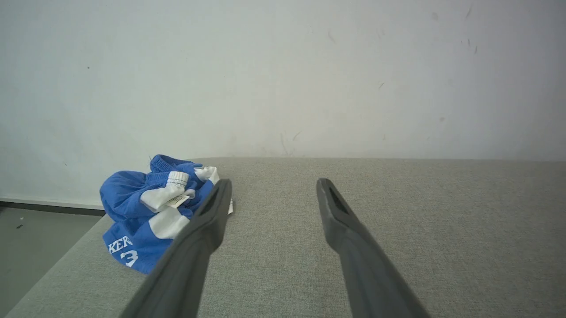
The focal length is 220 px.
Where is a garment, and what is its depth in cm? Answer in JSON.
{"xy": [150, 219], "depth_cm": 26.2}
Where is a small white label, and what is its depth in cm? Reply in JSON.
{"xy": [177, 200], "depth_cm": 27.6}
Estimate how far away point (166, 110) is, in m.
0.611
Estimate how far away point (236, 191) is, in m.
0.375
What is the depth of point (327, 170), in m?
0.402
